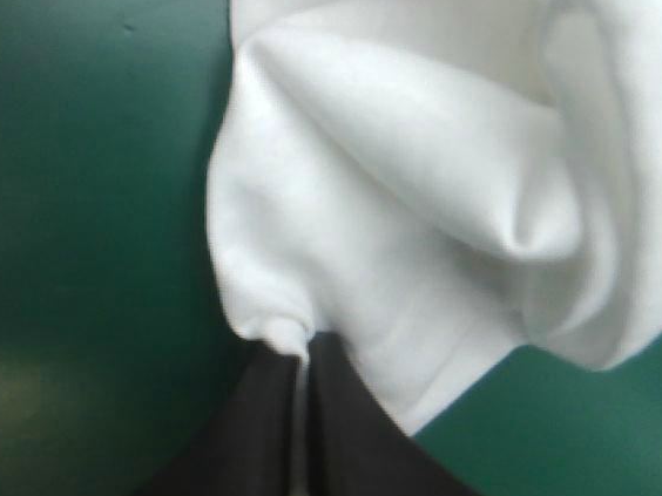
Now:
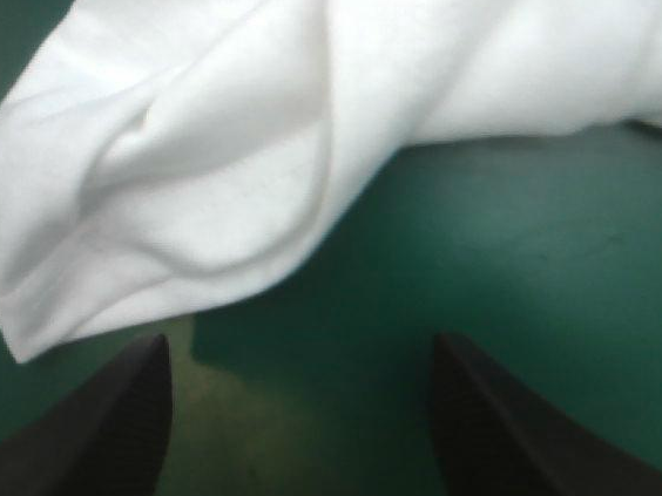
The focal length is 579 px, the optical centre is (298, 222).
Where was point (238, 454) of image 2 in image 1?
out of view
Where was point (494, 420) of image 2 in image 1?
on the gripper
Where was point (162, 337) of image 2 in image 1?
on the gripper
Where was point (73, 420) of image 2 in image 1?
on the gripper
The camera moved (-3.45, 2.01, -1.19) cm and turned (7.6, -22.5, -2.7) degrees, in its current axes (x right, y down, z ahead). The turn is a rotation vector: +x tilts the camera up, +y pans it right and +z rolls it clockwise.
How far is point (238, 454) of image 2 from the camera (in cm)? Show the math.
Match in image 1: out of view, so can't triangulate
Depth by eye ~ 14.1 cm
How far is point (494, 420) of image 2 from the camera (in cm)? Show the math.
Match in image 1: it moves with the camera, so can't triangulate
Depth by eye ~ 8.6 cm
